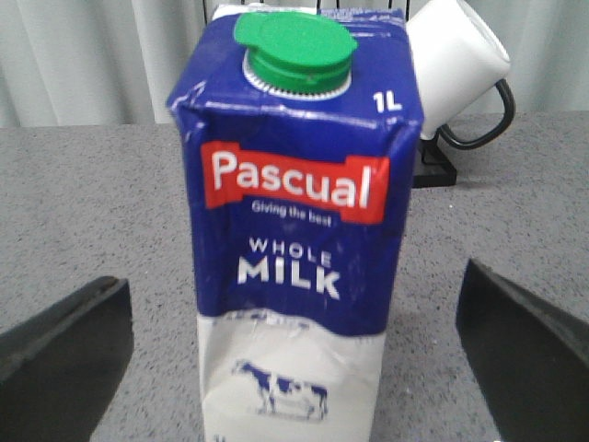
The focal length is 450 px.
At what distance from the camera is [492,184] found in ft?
1.46

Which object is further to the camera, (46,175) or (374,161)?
(46,175)

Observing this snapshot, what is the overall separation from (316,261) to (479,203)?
1.041 feet

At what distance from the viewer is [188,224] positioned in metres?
0.40

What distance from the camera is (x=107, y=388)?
0.09 meters

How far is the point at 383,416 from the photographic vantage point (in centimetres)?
25.0

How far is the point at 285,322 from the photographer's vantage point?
0.16 meters

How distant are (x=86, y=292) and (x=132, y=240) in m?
0.31

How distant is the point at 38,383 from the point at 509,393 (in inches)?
3.04

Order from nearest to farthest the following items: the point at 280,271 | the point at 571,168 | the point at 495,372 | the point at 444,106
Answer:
the point at 495,372 < the point at 280,271 < the point at 444,106 < the point at 571,168

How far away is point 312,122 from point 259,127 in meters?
0.01

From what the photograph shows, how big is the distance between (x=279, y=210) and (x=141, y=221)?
0.965 feet

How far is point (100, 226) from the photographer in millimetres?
396

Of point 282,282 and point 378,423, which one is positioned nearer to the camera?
point 282,282

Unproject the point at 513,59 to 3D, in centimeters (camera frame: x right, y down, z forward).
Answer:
(27.7, -17.9, 57.7)

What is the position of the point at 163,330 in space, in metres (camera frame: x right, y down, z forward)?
(-0.088, 0.086, 0.302)

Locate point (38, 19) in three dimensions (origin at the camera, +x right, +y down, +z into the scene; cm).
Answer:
(-28.2, -19.8, 49.8)

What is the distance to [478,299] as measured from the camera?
3.65 inches

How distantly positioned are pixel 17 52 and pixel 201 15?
219 millimetres

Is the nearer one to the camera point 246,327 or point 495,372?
point 495,372

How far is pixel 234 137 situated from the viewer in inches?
5.02

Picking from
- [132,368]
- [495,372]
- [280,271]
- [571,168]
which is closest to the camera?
[495,372]

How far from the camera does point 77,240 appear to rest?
0.38 meters
